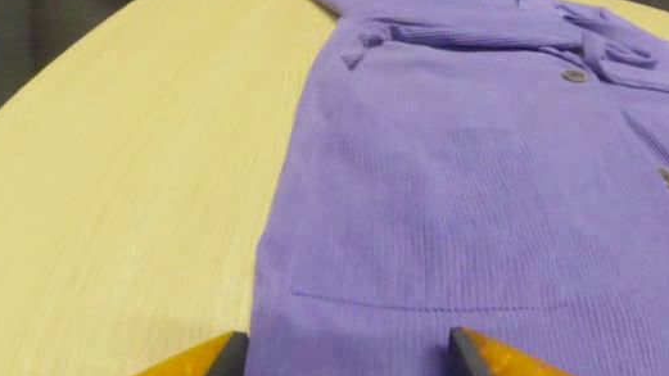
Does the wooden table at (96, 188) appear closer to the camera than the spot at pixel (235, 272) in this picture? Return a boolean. False
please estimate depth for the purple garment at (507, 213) 21.4 cm.
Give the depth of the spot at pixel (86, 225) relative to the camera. 21.5 cm.
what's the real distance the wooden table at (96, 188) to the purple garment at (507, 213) 25.4 cm.
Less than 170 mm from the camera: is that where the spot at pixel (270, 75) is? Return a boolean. False
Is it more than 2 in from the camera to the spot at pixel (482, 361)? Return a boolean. True
